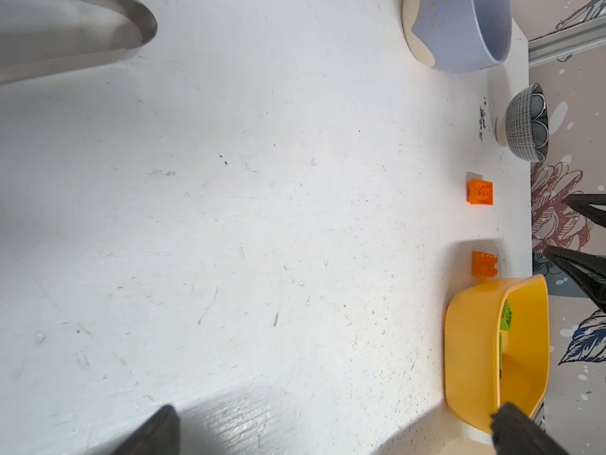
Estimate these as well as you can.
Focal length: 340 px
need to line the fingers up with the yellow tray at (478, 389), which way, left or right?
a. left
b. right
b. right

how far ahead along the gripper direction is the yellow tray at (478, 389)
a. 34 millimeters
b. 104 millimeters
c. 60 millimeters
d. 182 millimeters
d. 182 millimeters

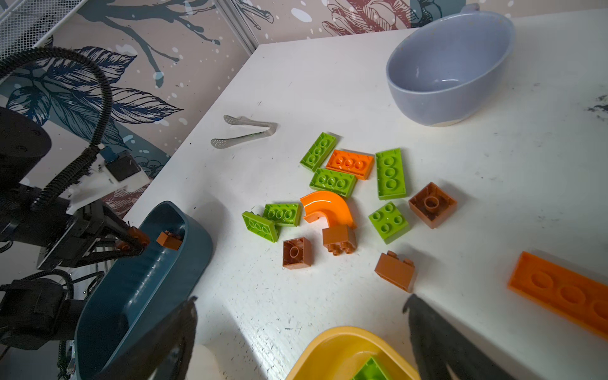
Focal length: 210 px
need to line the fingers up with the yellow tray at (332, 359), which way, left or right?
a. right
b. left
a. right

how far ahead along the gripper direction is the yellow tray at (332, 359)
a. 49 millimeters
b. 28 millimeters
a. 49 millimeters

